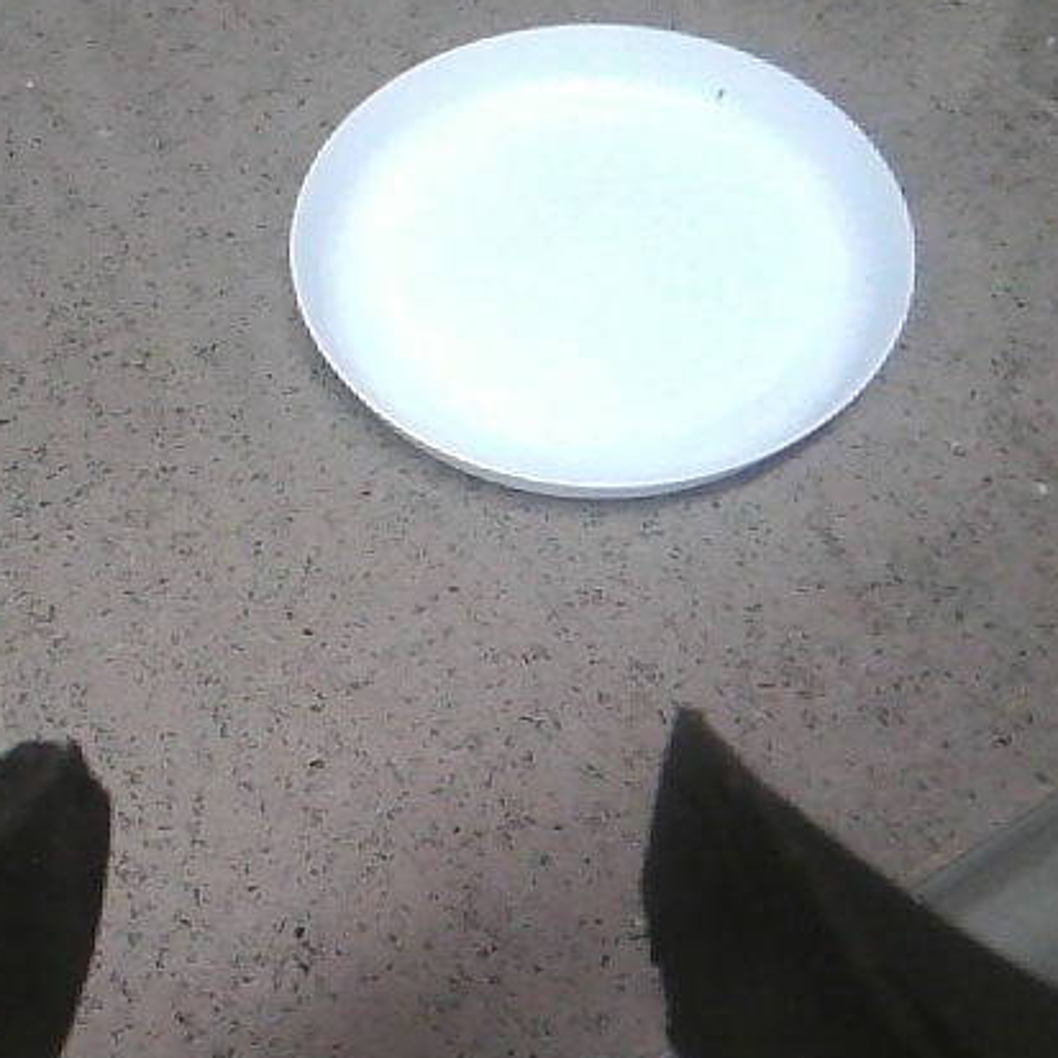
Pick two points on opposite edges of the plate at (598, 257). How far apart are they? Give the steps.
Actual size ≈ 18.2 cm
Edge pixels: (290, 261), (913, 261)
Size in the image = 913 - 290 = 623 px
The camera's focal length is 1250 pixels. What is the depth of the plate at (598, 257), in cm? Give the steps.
Distance from the camera = focal length × actual size / size in the image = 1250 × 18.2 / 623 = 36.5 cm
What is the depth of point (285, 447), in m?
0.37
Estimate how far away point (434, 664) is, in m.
0.33
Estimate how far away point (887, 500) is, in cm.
34.8
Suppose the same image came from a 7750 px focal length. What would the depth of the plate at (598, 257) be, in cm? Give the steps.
Distance from the camera = focal length × actual size / size in the image = 7750 × 18.2 / 623 = 226.4 cm
